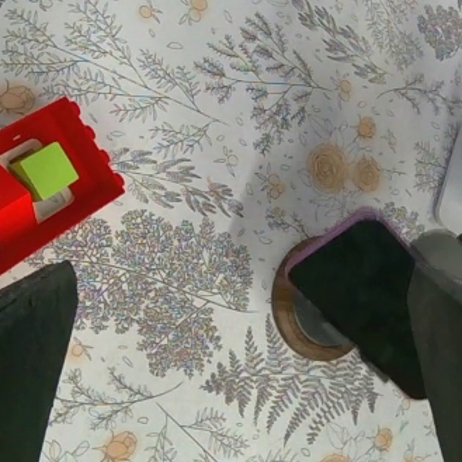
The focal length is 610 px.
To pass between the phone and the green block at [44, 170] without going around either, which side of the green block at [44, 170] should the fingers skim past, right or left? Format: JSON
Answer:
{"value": "right"}
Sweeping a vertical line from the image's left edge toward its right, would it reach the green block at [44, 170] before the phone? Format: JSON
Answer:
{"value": "yes"}
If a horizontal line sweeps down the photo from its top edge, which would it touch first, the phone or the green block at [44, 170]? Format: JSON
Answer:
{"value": "the green block"}
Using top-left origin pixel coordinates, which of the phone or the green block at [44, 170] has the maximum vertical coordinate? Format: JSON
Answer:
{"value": "the phone"}
